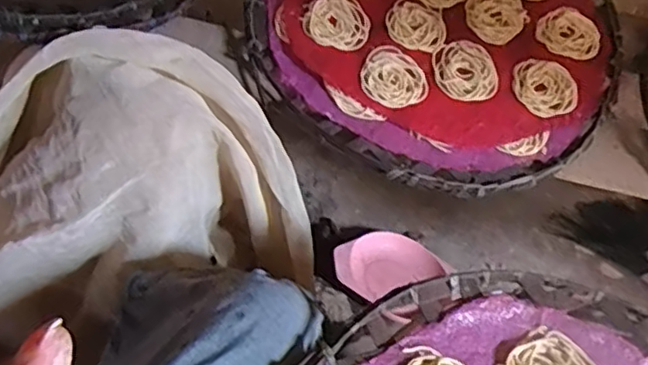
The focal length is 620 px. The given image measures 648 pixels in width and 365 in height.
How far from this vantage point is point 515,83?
0.658 m

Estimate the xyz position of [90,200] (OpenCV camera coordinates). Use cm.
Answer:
(-19.6, 1.5, 50.1)

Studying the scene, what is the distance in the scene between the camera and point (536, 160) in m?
0.627

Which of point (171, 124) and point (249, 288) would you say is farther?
point (171, 124)

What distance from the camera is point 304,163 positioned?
40.29 inches

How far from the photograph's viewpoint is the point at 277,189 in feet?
1.949

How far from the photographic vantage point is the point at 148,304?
49.0cm

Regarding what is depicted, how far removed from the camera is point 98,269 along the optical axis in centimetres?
56.6

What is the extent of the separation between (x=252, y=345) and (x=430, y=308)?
0.133 m

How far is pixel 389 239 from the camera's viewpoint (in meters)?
0.924

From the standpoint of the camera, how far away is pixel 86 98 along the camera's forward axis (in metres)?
0.506

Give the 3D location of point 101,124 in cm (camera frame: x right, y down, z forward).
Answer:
(-18.8, -4.9, 50.0)

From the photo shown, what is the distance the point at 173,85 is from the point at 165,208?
111 millimetres

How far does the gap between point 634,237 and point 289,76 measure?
0.675 m

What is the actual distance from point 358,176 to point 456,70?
0.397 meters

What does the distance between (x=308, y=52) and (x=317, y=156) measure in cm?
41.3

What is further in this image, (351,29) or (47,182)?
(351,29)

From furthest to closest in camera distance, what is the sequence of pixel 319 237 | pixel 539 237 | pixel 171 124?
pixel 539 237, pixel 319 237, pixel 171 124

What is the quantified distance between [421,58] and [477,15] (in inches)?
3.53

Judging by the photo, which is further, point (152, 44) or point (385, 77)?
point (385, 77)

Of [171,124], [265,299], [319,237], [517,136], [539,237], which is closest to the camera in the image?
[265,299]

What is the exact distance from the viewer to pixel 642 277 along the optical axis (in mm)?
983

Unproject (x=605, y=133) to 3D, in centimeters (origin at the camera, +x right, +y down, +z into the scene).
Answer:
(28.7, -5.2, 66.1)
